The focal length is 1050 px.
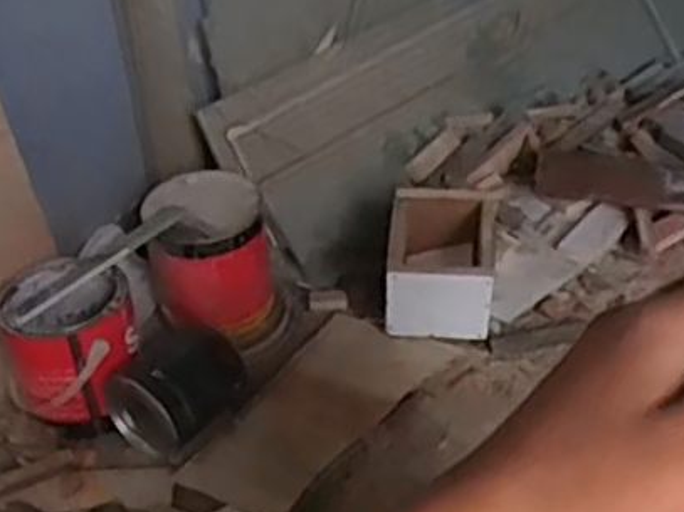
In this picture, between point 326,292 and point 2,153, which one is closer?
point 2,153

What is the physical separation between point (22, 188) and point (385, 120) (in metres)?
0.553

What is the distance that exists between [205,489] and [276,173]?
46.6 cm

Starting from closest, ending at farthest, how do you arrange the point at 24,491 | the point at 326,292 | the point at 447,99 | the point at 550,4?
the point at 24,491, the point at 326,292, the point at 447,99, the point at 550,4

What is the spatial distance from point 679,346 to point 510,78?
54.36 inches

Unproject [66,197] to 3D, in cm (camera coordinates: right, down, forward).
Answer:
(-35.4, -7.5, 133.7)

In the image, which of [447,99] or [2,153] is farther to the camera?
[447,99]

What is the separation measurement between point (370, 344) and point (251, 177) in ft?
0.952

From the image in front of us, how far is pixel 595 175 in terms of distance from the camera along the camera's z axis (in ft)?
4.857

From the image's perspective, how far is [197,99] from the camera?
141.2 centimetres

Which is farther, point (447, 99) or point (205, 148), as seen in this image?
point (447, 99)

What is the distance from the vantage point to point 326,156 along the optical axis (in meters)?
1.460

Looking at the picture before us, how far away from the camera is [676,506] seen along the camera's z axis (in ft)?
1.020

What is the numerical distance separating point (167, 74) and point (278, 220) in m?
0.238

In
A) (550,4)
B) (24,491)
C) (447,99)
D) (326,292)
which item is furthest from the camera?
(550,4)

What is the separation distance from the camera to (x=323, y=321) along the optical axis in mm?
1357

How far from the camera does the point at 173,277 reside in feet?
4.082

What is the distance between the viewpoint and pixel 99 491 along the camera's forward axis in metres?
1.104

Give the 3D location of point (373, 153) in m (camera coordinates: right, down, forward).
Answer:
(0.043, -0.142, 1.500)

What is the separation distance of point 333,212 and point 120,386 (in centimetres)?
42.8

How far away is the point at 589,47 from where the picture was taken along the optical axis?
5.793ft

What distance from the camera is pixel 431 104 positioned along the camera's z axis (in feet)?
5.136

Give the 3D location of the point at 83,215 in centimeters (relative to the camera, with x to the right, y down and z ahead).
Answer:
(-33.8, -5.2, 135.7)
